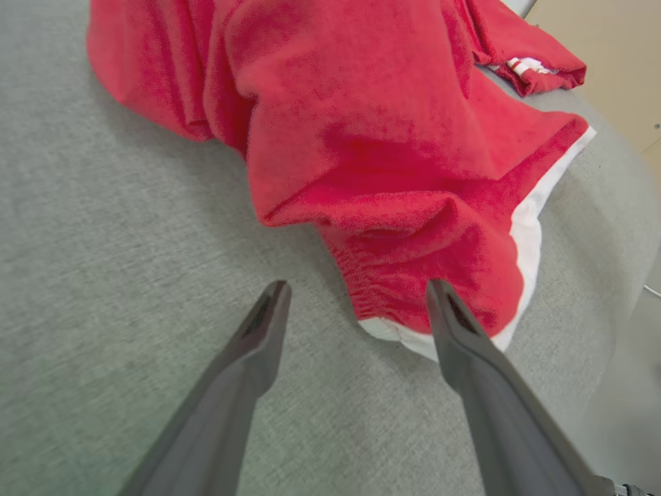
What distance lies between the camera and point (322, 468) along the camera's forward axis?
0.11 metres

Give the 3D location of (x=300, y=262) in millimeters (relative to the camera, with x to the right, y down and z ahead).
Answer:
(-12, 6, 137)

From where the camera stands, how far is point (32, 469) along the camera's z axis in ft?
0.29

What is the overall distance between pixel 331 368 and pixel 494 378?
68 mm

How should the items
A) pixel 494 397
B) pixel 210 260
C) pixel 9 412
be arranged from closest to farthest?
pixel 494 397 → pixel 9 412 → pixel 210 260

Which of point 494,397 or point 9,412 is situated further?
point 9,412

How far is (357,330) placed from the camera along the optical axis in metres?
0.13

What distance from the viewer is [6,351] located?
0.319 feet

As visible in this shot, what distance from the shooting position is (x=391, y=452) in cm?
11.7

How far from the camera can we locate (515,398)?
62mm

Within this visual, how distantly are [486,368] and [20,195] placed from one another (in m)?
0.15

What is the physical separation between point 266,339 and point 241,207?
0.07 meters

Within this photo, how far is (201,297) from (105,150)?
0.233 ft

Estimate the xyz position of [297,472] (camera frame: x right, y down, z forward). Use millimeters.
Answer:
(-10, 70, 107)

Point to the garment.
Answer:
(379, 138)

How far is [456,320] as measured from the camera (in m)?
0.08

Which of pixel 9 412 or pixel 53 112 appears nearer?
pixel 9 412

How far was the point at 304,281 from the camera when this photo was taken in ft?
0.44
